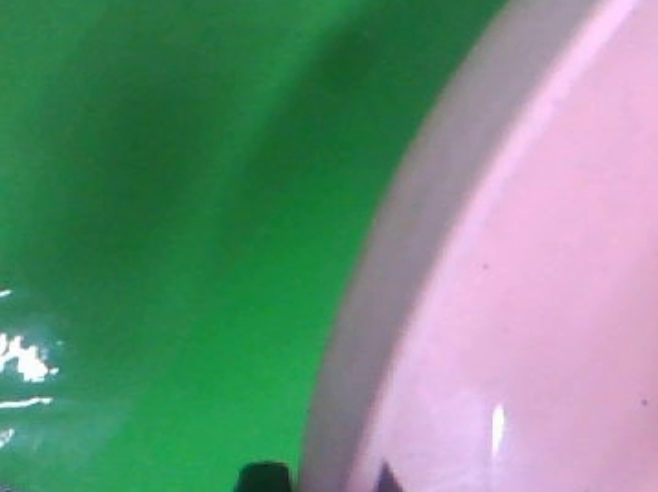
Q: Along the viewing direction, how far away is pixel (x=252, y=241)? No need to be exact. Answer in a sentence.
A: Measured from the camera, pixel (x=252, y=241) is 22 centimetres away.
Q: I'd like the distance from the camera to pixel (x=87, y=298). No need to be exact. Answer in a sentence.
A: Pixel (x=87, y=298) appears at a camera distance of 20 centimetres.
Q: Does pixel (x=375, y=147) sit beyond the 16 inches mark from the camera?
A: no
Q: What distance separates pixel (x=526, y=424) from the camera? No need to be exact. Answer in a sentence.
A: Measured from the camera, pixel (x=526, y=424) is 13 centimetres away.
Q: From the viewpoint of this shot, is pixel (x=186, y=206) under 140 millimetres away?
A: no
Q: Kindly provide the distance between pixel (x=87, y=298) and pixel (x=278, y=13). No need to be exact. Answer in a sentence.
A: Measured point to point, pixel (x=87, y=298) and pixel (x=278, y=13) are 8 centimetres apart.
